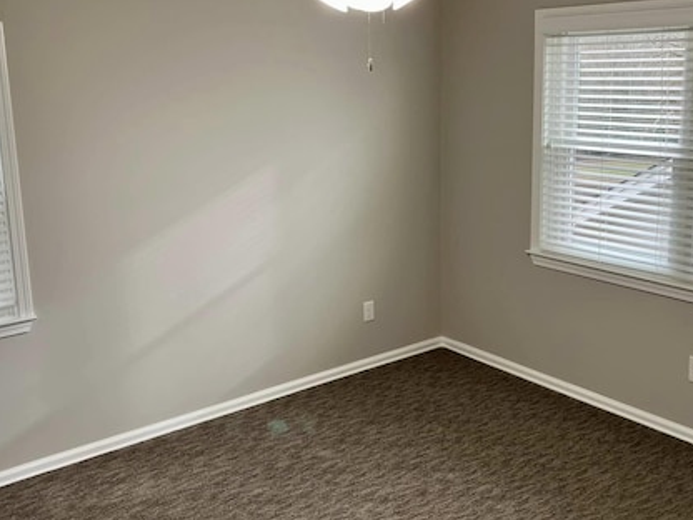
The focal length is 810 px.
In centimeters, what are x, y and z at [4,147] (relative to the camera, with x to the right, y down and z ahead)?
(-143, -47, 330)

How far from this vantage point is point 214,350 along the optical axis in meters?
4.14

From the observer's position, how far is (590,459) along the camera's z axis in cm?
371

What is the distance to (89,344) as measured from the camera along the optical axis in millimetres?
3737

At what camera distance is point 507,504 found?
3.37 m

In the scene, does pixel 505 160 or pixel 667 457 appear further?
pixel 505 160

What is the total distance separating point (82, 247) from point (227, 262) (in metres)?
0.76

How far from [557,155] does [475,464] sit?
1.60 metres

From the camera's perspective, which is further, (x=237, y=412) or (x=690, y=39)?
(x=237, y=412)

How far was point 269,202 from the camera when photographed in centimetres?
416

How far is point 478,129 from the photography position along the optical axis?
14.8 feet

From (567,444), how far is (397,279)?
1.41 meters

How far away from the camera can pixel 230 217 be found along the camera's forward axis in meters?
4.04

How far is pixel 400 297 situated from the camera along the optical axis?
4.85m

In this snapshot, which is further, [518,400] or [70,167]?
[518,400]

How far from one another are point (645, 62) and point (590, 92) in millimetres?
324

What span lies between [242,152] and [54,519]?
1856mm

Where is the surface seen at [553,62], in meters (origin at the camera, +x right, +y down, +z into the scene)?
(1.04, -0.99, 4.05)

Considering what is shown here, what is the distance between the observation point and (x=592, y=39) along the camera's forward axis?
387 cm

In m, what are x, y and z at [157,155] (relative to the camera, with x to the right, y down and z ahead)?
(-0.89, -0.49, 3.74)

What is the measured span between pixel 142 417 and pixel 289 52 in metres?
1.96
